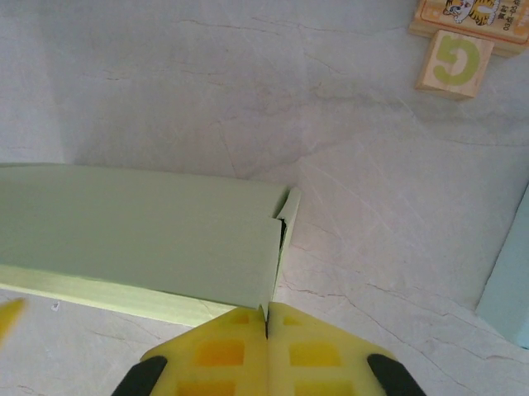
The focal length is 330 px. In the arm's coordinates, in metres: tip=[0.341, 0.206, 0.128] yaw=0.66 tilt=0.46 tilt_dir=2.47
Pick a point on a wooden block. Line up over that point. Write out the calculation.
Wooden block: at (456, 59)
Spot straight below the gripper: (286, 251)
Error right in the picture ~ 0.095 m
Error up in the picture ~ 0.107 m
Picture right, in the arm's axes = (cos(yaw), sin(yaw)) = (cos(0.66), sin(0.66)) = (0.790, 0.613)
Picture up, in the arm's axes = (-sin(yaw), cos(yaw)) = (-0.613, 0.790)
Move = error right * picture right + error up * picture up = 0.095 * (0.790, 0.613) + 0.107 * (-0.613, 0.790) = (0.009, 0.143) m
New position = tip + move = (0.341, 0.206) + (0.009, 0.143) = (0.350, 0.349) m
Length of the move = sqrt(0.009**2 + 0.143**2) = 0.143 m
Lined up before the move (within 0.02 m)? 0.143 >= 0.02, so no
